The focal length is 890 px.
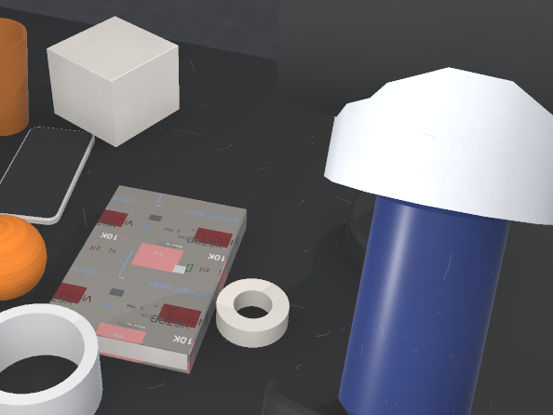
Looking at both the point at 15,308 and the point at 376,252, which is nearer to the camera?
the point at 376,252

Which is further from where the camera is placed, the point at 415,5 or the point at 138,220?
the point at 138,220

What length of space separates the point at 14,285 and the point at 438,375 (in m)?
0.509

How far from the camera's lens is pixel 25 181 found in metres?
0.846

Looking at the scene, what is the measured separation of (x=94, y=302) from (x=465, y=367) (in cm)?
48.4

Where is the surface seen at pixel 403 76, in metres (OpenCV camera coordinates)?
(0.036, -0.037, 0.247)

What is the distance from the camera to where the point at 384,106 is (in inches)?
9.89

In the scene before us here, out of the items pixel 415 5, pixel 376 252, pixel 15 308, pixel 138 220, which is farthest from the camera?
pixel 138 220

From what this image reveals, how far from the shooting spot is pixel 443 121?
0.242 meters

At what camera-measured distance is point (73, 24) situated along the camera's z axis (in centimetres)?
110.2

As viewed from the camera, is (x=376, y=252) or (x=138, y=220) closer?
(x=376, y=252)

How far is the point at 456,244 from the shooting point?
0.860 feet

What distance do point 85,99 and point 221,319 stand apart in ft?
1.029

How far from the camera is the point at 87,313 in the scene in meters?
0.701

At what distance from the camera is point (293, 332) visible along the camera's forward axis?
2.389ft

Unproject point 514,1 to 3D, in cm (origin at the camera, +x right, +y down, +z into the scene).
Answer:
(6.1, -5.3, 22.7)

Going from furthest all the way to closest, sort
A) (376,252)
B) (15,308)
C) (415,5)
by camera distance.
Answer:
(15,308) → (376,252) → (415,5)

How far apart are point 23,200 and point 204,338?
0.772 ft

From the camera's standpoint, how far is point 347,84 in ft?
0.836

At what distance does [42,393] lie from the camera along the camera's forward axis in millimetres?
608

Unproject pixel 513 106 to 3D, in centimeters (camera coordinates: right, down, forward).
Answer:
(6.4, -2.7, 24.0)

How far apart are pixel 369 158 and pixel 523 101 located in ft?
0.149

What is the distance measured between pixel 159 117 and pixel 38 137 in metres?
0.128
